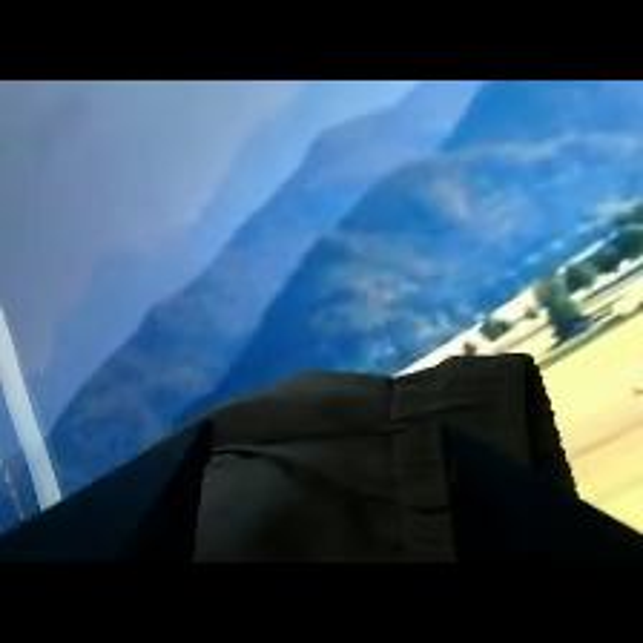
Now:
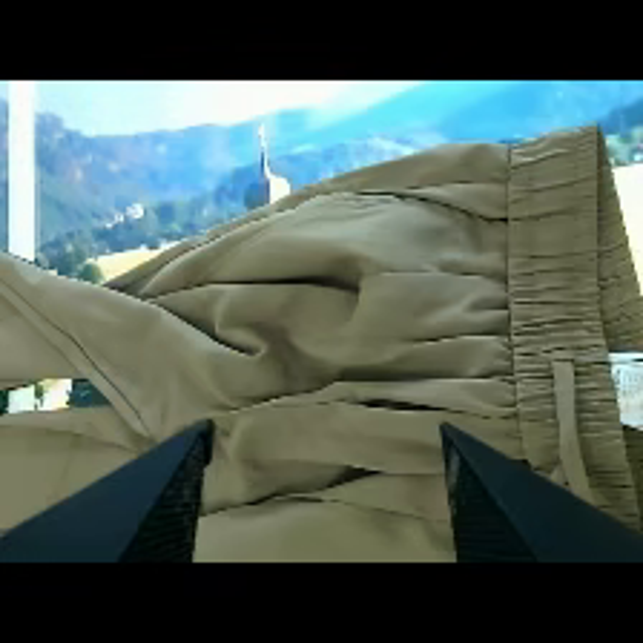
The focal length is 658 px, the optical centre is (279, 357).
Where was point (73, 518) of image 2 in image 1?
on the gripper
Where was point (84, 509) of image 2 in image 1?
on the gripper
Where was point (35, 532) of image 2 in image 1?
on the gripper
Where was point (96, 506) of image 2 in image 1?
on the gripper
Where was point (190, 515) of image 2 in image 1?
on the gripper
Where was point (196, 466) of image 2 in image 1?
on the gripper
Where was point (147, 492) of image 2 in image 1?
on the gripper
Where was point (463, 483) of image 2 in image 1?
on the gripper
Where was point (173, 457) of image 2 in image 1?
on the gripper
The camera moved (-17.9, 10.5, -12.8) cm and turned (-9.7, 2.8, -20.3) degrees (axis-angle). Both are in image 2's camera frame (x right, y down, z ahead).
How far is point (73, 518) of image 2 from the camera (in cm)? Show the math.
Match in image 1: it moves with the camera, so can't triangulate
Depth by eye ≈ 11.6 cm
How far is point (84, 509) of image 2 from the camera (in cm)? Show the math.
Match in image 1: it moves with the camera, so can't triangulate
Depth by eye ≈ 11.9 cm
